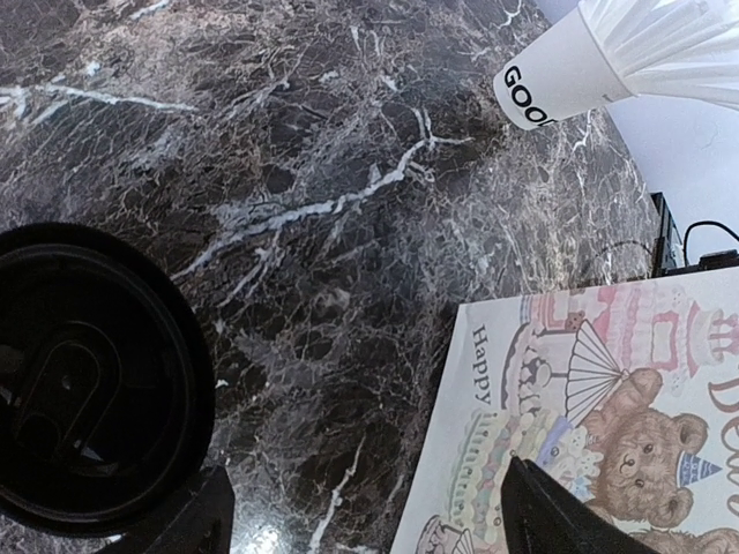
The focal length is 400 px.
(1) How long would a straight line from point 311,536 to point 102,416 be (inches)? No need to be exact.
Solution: 5 inches
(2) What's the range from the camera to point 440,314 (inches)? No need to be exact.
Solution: 9 inches
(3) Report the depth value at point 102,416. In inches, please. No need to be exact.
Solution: 4 inches
